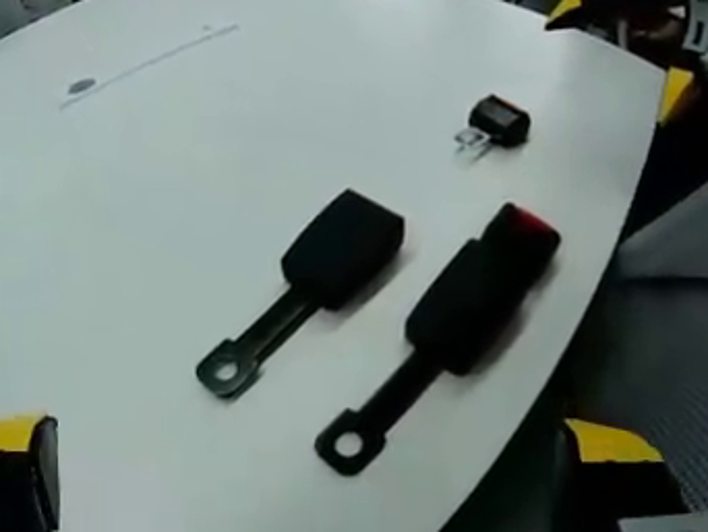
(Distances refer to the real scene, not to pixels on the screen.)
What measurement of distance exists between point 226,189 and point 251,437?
0.20m

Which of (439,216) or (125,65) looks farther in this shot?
(125,65)

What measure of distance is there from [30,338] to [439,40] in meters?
0.58

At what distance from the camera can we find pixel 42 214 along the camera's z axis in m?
0.32

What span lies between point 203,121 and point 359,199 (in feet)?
0.71

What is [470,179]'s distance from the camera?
1.164 ft

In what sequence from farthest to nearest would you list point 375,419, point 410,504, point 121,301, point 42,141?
point 42,141, point 121,301, point 375,419, point 410,504

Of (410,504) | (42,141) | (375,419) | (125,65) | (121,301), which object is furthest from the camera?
(125,65)

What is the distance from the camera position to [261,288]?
282 millimetres

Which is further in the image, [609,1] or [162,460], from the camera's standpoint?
[609,1]

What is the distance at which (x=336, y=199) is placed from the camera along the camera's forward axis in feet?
0.94

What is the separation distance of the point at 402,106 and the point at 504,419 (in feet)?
1.03

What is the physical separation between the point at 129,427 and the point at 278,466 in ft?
0.29

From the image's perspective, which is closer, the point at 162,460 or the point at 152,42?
the point at 162,460

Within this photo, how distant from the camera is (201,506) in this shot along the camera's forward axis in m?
0.20

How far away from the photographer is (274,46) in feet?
1.69

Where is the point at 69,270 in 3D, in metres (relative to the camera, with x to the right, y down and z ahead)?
(-0.213, 0.009, 0.282)

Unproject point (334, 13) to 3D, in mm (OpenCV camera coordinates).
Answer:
(-22, -387, 597)

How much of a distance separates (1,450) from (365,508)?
17.7 cm

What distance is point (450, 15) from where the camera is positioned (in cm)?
61.0

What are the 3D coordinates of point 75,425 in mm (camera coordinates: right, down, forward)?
(-161, 102, 212)

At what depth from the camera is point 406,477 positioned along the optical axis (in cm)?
21.3

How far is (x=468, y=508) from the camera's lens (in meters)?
0.22
